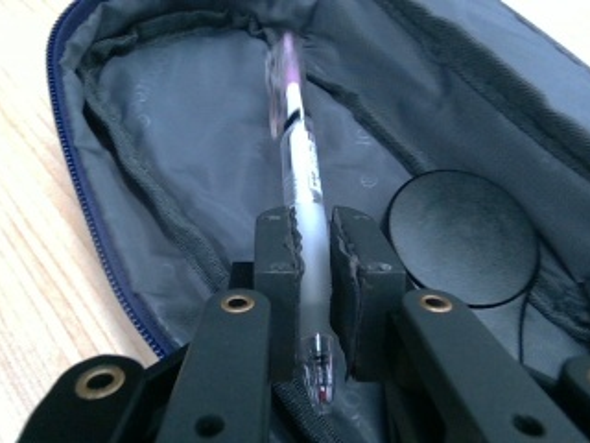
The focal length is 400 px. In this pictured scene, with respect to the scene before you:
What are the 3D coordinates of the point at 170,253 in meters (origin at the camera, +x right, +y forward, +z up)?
(-0.041, 0.129, -0.010)

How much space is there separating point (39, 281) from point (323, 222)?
0.335 feet

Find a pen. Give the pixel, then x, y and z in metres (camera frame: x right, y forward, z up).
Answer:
[301, 185], at (0.002, 0.105, 0.009)

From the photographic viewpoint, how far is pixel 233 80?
16.9cm

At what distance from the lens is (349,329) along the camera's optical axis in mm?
80

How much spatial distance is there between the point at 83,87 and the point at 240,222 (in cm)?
7.0

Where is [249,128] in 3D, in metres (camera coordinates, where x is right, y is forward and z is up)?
(-0.018, 0.159, 0.037)

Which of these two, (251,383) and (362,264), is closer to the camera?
(251,383)

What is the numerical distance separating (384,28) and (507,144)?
0.064 meters

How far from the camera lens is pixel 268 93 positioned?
0.545 ft

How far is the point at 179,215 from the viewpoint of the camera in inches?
5.20

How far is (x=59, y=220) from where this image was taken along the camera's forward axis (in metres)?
0.144

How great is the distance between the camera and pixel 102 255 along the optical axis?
0.105 meters

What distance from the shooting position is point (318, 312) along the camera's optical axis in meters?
0.091

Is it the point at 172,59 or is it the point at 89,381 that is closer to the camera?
the point at 89,381

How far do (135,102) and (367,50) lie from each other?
94 millimetres

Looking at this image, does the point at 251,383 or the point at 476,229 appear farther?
the point at 476,229

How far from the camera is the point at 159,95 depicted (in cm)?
15.3

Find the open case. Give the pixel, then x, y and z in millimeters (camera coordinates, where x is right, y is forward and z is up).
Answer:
(166, 174), at (-45, 138, 16)
